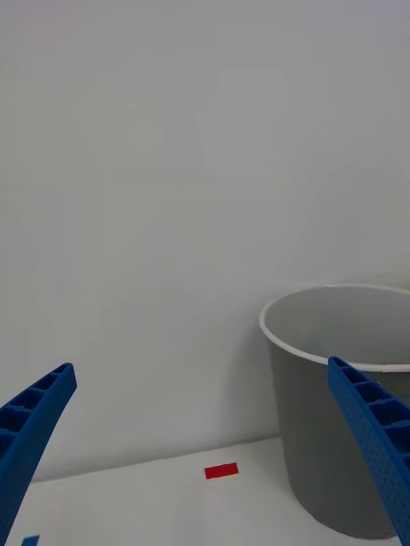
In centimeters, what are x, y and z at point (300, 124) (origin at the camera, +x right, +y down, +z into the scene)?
(11.9, -18.6, 41.1)

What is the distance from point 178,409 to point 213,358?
9.4cm

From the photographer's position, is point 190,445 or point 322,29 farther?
point 190,445

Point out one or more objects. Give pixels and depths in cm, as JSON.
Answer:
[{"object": "gray bin", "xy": [312, 444], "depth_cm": 35.0}]

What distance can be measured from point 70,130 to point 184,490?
47.5cm

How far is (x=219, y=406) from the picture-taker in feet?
1.631

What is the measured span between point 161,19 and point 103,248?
26.6 cm

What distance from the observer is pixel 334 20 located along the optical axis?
38.8 centimetres

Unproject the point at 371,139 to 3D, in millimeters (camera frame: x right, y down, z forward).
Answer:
(217, -175, 429)

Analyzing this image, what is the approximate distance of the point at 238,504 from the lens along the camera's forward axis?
417 mm

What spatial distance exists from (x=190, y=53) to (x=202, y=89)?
0.039 metres

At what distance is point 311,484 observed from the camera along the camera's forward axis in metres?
0.375

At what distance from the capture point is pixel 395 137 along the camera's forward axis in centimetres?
43.3

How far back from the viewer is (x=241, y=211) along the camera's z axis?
1.401ft

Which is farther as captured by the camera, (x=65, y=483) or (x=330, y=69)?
(x=65, y=483)

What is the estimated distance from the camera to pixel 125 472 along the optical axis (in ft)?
1.589

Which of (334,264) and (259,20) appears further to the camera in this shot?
(334,264)

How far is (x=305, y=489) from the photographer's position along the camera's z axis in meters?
0.388
